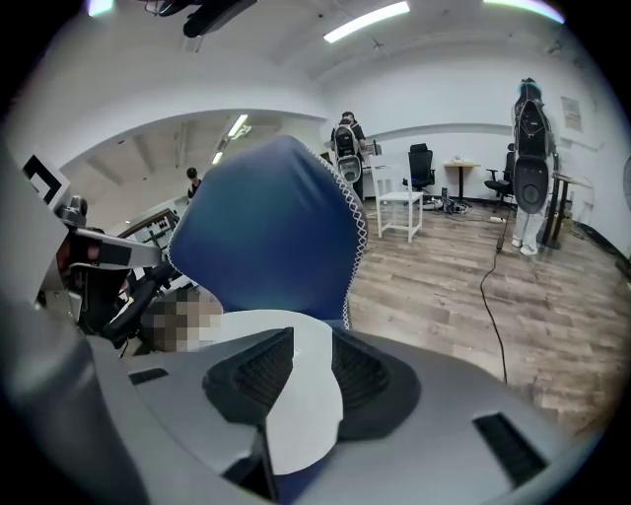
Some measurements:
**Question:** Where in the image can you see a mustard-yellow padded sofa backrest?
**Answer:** No mustard-yellow padded sofa backrest in view, so I can't say.

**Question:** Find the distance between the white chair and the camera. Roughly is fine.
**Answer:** 48 inches

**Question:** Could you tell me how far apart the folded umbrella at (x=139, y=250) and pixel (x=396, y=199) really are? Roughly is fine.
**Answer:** The camera can't see the folded umbrella from here.

